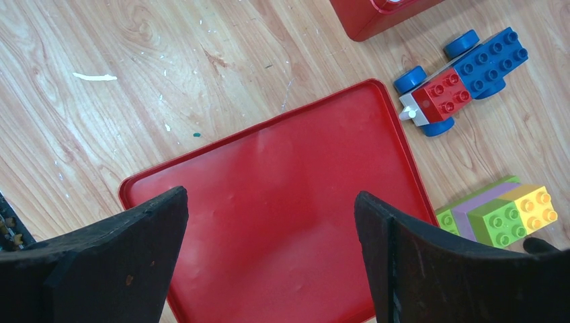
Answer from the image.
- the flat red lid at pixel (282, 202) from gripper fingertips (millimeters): 110
